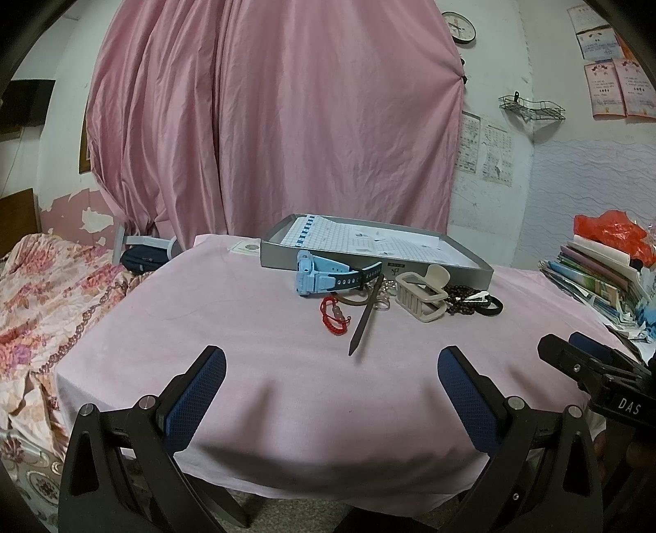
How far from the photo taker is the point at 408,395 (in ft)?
0.50

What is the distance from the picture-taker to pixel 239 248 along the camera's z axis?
15.27 inches

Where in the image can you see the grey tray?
[369,262]

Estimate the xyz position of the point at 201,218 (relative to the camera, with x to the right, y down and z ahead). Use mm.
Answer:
(-444, -202, 778)

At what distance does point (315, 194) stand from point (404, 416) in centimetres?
88.1

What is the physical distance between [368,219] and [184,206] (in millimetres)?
661

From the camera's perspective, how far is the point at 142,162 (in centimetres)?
80.8

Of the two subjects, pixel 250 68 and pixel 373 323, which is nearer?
pixel 373 323

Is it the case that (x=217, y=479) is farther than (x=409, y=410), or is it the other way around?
(x=409, y=410)

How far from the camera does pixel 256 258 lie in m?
0.36

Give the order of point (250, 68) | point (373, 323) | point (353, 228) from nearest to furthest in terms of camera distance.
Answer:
point (373, 323) → point (353, 228) → point (250, 68)

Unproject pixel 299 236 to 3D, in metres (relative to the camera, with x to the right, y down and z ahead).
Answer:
(-0.054, -0.072, 0.448)

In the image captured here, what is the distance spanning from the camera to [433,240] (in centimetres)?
53.9

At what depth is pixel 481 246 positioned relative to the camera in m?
1.05

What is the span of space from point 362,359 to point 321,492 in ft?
0.36

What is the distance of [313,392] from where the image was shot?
15.2cm

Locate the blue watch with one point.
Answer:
[323,276]

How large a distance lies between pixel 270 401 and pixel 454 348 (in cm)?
11.1

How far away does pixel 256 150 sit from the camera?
828 millimetres
